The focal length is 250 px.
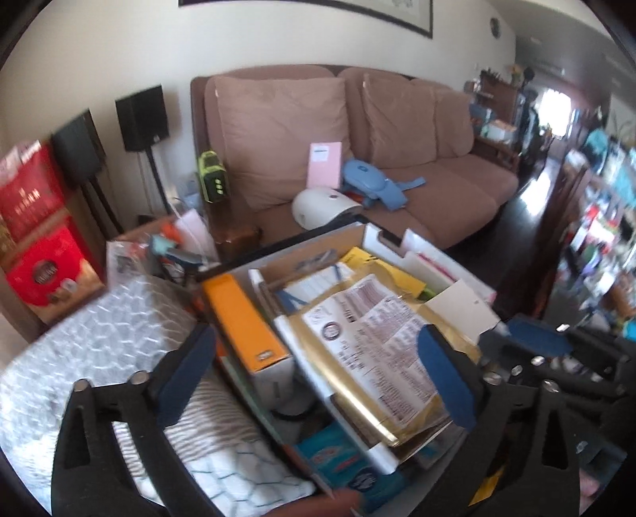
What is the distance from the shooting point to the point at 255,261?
29.6 centimetres

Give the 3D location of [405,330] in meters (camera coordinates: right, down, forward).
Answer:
(0.070, 0.058, 0.177)

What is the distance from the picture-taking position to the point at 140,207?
0.872 metres

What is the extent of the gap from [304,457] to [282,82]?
1051mm

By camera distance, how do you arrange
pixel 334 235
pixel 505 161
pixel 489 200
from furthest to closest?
pixel 505 161 > pixel 489 200 > pixel 334 235

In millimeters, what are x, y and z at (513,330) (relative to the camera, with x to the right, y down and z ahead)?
(147, 55, 133)

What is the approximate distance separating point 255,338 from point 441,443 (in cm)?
22.1

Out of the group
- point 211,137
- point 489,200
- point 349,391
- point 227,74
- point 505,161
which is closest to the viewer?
point 349,391

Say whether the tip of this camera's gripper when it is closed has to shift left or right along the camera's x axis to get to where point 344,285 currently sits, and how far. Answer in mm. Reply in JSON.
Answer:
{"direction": "right", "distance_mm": 25}

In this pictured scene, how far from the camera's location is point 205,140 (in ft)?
2.845

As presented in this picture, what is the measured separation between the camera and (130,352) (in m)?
0.247

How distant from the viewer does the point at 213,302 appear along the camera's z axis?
24.8 cm

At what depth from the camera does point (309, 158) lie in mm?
827

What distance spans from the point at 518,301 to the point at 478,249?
455 millimetres

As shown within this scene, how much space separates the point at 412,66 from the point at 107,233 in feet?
6.630

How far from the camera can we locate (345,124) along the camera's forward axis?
0.924m

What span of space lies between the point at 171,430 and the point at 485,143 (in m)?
2.198

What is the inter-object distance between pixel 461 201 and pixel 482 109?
5.445 feet

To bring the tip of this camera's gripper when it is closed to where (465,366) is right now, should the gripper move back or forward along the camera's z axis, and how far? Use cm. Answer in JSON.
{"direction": "back", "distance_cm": 5.9}

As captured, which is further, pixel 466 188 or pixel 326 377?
pixel 466 188

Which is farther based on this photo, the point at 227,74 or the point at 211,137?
the point at 211,137

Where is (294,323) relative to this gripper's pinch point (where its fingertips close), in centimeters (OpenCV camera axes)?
(-1.7, 1.7, 5.5)

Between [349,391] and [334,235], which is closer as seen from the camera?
[349,391]

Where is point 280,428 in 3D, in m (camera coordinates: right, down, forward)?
(-0.041, 0.199, 0.232)

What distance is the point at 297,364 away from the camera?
0.212 meters

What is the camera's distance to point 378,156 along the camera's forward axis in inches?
42.34

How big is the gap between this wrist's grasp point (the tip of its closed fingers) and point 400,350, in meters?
0.079
